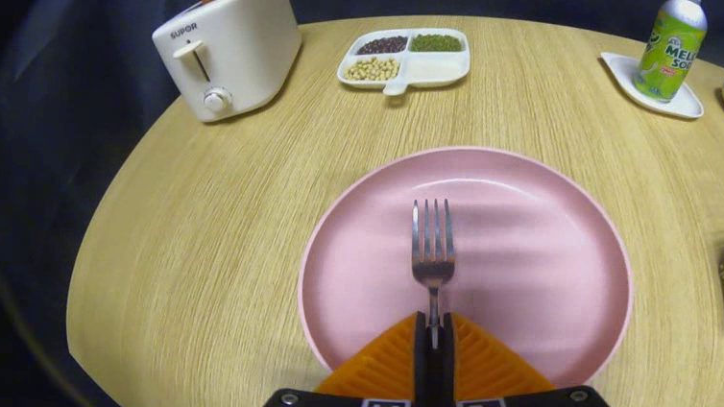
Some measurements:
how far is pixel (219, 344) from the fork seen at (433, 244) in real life 7.0 in
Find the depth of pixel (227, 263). 9.1 in
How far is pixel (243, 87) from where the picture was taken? 12.1 in
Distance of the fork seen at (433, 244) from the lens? 7.3 in
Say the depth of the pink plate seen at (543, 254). 6.9 in
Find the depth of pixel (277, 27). 12.6 in
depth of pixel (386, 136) 10.9 in
